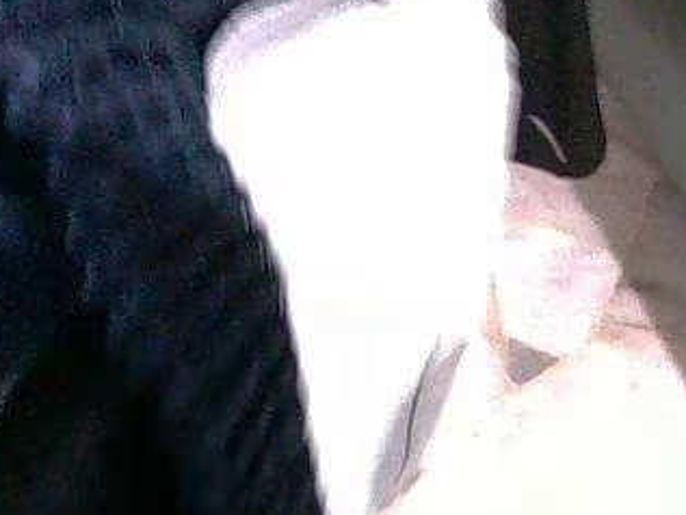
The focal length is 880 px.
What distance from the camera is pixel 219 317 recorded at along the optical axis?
0.071 metres

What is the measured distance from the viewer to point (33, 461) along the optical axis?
6.4cm

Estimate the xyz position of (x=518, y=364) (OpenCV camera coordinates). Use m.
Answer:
(0.174, 0.106, 0.856)

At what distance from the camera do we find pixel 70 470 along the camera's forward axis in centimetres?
6.5

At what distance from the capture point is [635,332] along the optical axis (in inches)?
33.49

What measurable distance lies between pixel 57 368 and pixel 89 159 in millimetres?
16

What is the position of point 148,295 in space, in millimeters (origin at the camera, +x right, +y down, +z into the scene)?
(-15, 3, 69)

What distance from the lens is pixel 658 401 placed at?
0.810 m

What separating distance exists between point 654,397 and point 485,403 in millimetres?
163

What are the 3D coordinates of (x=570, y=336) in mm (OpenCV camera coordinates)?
(229, 79, 861)

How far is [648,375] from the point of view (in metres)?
0.826

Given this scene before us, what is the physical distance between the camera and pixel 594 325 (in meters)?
0.863

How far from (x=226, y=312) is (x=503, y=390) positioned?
802mm

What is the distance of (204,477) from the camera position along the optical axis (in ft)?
0.233

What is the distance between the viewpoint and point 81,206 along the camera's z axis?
0.225ft
